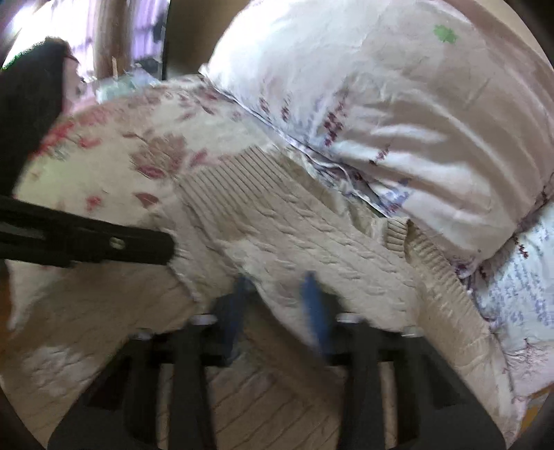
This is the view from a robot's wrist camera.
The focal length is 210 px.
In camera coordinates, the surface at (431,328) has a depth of 14.4 cm.
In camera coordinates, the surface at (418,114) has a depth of 13.4 cm.
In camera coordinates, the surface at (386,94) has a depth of 14.1 cm.
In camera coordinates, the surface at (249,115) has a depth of 28.2 cm.
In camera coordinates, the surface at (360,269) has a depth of 13.3 cm.
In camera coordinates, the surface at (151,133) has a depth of 21.5 cm.
